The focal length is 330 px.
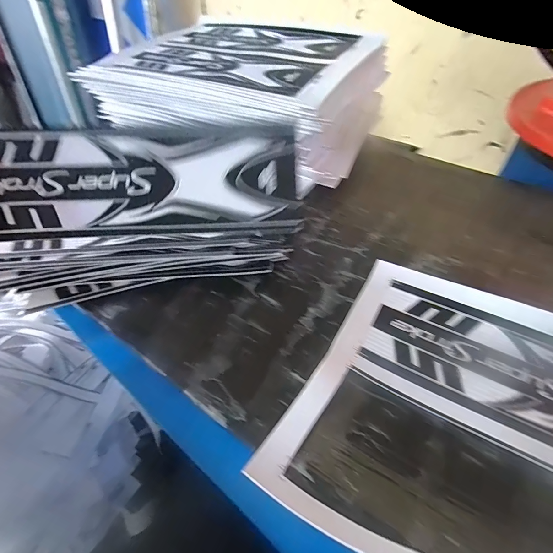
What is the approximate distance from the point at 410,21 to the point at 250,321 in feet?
2.865

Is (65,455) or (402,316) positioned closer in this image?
(402,316)

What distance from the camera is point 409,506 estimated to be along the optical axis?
0.679 ft

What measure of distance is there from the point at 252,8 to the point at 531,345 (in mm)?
1117

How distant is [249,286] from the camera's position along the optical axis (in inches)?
13.16

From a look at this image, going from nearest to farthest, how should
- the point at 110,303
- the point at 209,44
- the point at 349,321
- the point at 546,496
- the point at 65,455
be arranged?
the point at 546,496
the point at 349,321
the point at 110,303
the point at 209,44
the point at 65,455

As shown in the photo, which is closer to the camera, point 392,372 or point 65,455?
point 392,372

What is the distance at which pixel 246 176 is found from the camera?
0.271 metres

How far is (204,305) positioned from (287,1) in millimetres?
972

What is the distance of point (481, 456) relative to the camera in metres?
0.224

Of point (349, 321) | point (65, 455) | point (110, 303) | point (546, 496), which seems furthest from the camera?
point (65, 455)

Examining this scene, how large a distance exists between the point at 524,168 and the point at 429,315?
1.131 ft

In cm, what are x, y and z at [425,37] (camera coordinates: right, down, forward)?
(35.3, -56.5, 78.4)

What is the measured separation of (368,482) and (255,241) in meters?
0.217

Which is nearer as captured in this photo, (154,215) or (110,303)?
(154,215)

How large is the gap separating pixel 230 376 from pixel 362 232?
0.217 metres

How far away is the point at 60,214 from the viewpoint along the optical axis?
0.836 ft

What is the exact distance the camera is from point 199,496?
0.491 metres

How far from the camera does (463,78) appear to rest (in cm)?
78.8

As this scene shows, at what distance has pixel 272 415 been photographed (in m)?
0.249

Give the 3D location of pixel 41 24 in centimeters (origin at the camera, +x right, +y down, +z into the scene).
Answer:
(-91.7, -98.1, 129.5)

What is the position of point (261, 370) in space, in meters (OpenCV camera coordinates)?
(-0.013, 0.077, 0.274)

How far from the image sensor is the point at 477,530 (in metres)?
0.199
